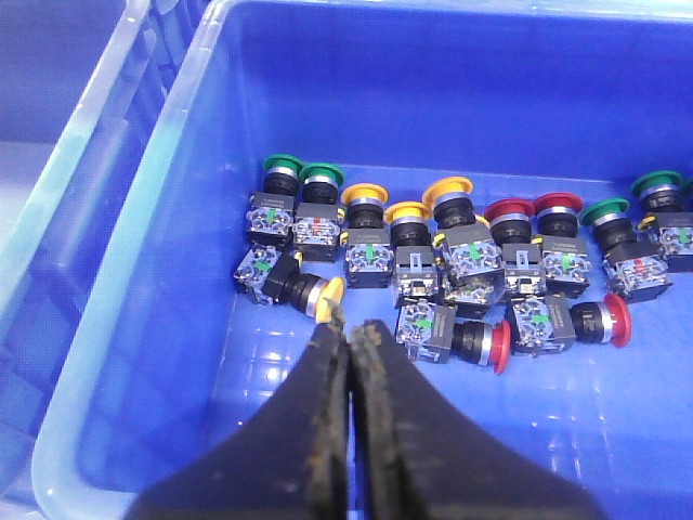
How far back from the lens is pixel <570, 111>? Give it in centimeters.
40.8 cm.
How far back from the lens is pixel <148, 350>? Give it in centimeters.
26.1 cm.
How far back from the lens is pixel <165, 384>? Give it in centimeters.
28.3 cm.
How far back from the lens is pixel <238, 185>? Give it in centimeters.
40.1 cm.
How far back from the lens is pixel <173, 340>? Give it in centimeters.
29.2 cm.
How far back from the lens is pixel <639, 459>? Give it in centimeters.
34.6 cm.
